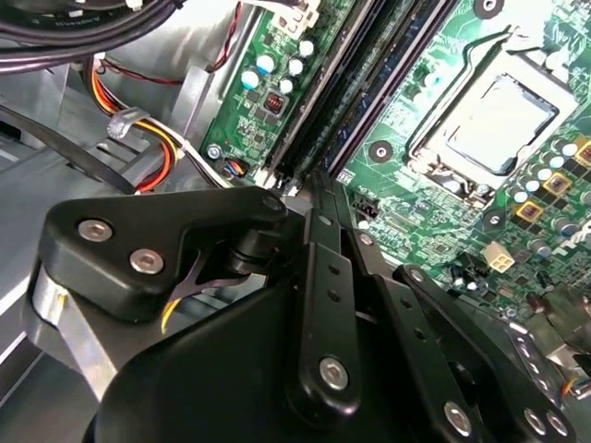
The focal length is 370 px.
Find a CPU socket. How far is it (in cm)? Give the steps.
Pixel: (503, 106)
Endpoints: (445, 95), (533, 153)
Span in the image = sqrt((533 - 445)^2 + (153 - 95)^2) = 105 px
Physical span: about 5.1 cm
Depth = focal length * physical span / span in the image = 370 * 5.1 / 105 = 18.0 cm
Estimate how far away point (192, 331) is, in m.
0.067
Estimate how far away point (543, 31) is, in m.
0.152
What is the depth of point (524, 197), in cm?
18.2
